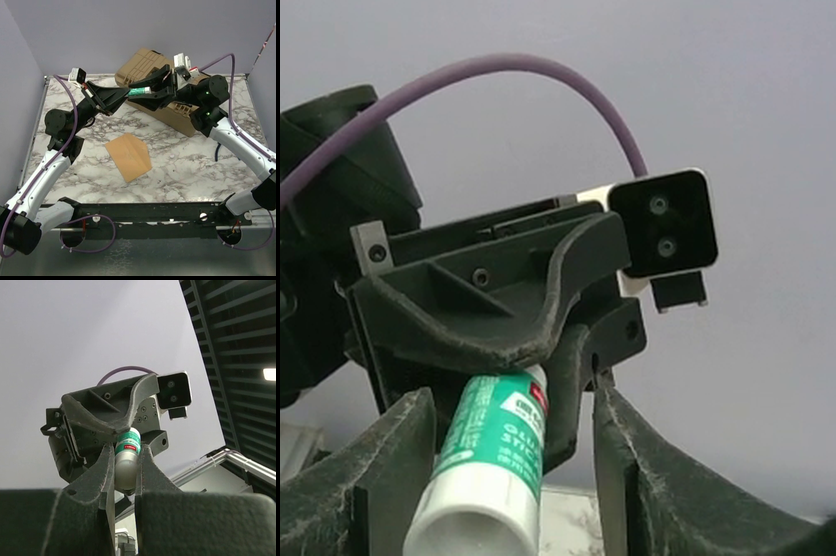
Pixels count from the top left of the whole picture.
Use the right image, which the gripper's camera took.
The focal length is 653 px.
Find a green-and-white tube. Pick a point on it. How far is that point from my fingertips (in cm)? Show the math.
Where the fingertips would meet: at (513, 403), depth ≈ 14.9 cm
Green-and-white tube: at (494, 470), depth ≈ 10.1 cm
Ahead = object depth - fingertip depth = 10.1 - 14.9 = -4.8 cm
Right of the fingertips ≈ -0.1 cm
Down from the fingertips ≈ 0.4 cm
Straight-line distance = √(ahead² + right² + down²) = √((-4.8)² + (-0.1)² + 0.4²) = 4.8 cm
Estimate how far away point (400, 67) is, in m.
0.613
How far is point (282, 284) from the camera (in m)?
0.305
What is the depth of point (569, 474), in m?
0.831
